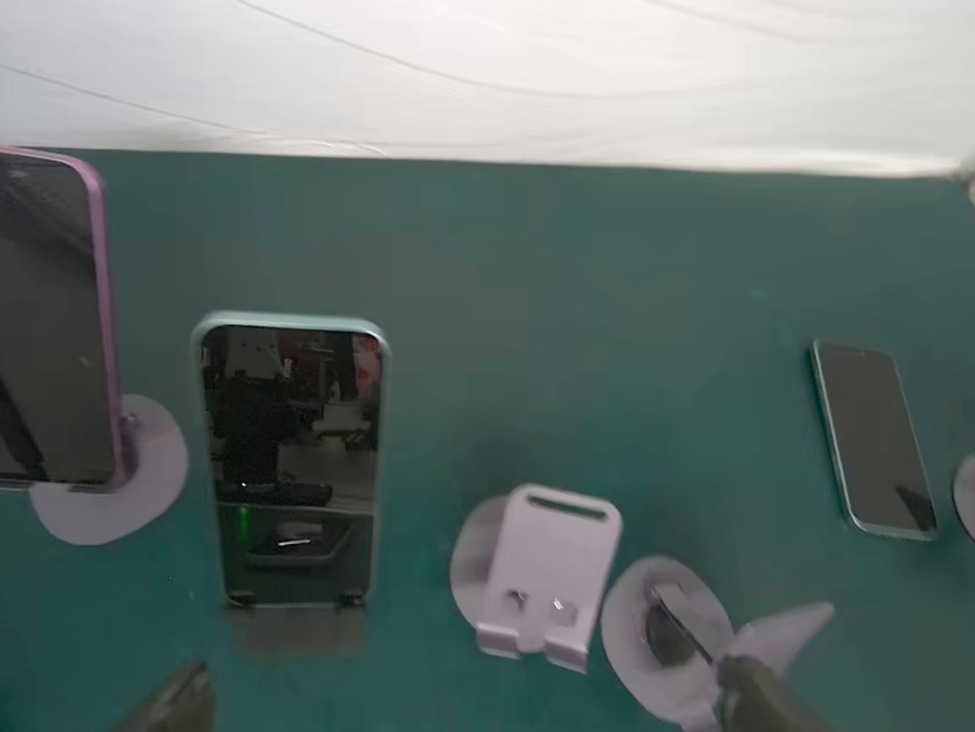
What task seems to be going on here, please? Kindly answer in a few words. Placing phones on phone stands
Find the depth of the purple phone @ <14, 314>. 24.3 cm
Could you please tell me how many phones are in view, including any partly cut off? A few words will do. Three phones
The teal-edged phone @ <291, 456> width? 7.0 cm
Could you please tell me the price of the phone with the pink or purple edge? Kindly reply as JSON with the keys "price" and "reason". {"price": null, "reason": "The price can't be told from the photo."}
